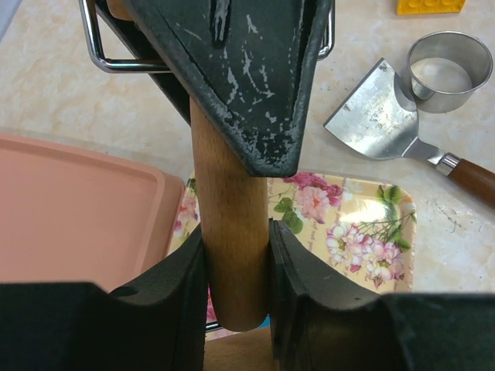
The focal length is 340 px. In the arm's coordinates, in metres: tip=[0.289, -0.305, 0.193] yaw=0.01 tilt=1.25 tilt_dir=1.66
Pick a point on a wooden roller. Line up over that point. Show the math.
Wooden roller: pixel (232, 193)
Going straight down, the gripper lands at: (243, 228)
Error right in the picture ≈ 0.008 m (as if seen from straight overhead; perspective puts the point's pixel left of the landing spot)
Error up in the picture ≈ -0.001 m
Picture right, in the arm's axes = (cos(yaw), sin(yaw)) = (cos(0.01), sin(0.01)) = (1.000, 0.010)
Picture up, in the arm's axes = (-sin(yaw), cos(yaw)) = (-0.010, 1.000)
Move = error right × picture right + error up × picture up = 0.008 × (1.000, 0.010) + (-0.001) × (-0.010, 1.000) = (0.008, -0.001) m
Target = tip + move = (0.289, -0.305) + (0.008, -0.001) = (0.297, -0.306) m
Length of the move = √(0.008² + (-0.001)²) = 0.008 m
Lined up before moving (within 0.02 m)? 0.008 < 0.02, so yes
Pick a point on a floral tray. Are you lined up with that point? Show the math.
Floral tray: pixel (348, 216)
Going straight down, the gripper lands at: (243, 228)
Error right in the picture ≈ 0.056 m
Error up in the picture ≈ 0.048 m
Picture right, in the arm's axes = (cos(yaw), sin(yaw)) = (cos(0.01), sin(0.01)) = (1.000, 0.010)
Picture up, in the arm's axes = (-sin(yaw), cos(yaw)) = (-0.010, 1.000)
Move = error right × picture right + error up × picture up = 0.056 × (1.000, 0.010) + 0.048 × (-0.010, 1.000) = (0.056, 0.049) m
Target = tip + move = (0.289, -0.305) + (0.056, 0.049) = (0.345, -0.256) m
Length of the move = √(0.056² + 0.049²) = 0.074 m
Lined up (within 0.02 m)? 0.074 ≥ 0.02, so no
